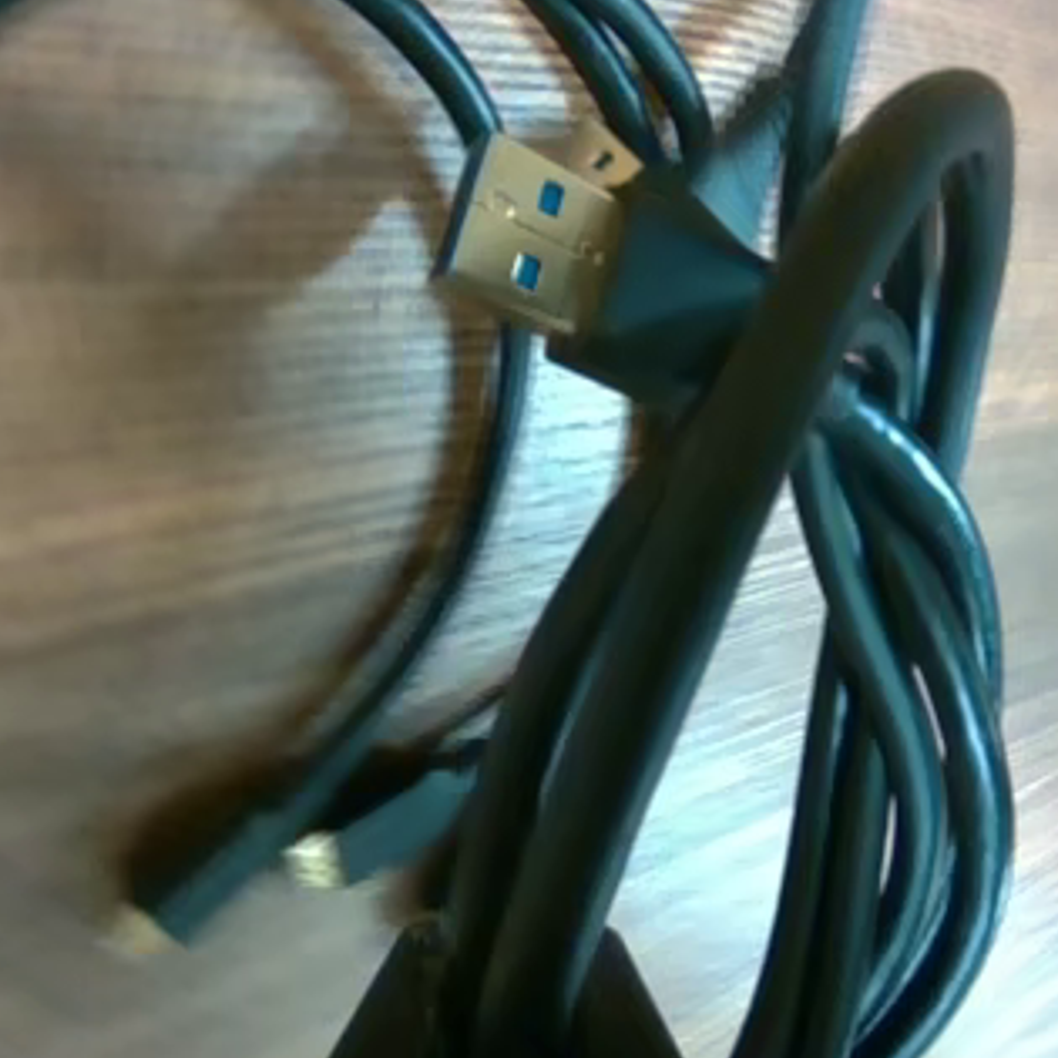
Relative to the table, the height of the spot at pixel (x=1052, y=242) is 0 mm.
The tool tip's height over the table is 69 mm.
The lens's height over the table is 129 mm.
